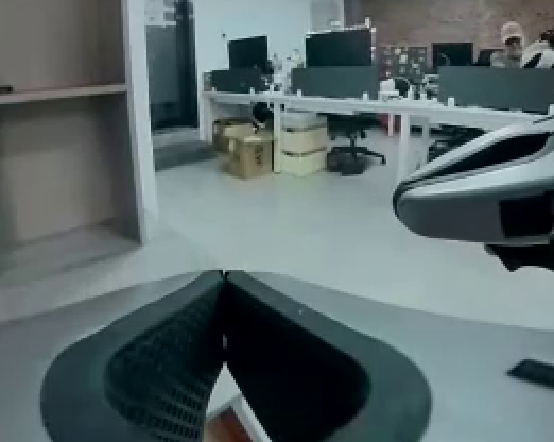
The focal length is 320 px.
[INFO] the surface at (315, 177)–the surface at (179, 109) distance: 1.85 meters
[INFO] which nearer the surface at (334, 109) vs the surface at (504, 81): the surface at (504, 81)
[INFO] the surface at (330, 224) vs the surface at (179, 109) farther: the surface at (179, 109)
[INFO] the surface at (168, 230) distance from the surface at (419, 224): 0.53 meters
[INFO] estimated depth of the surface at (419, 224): 0.17 meters
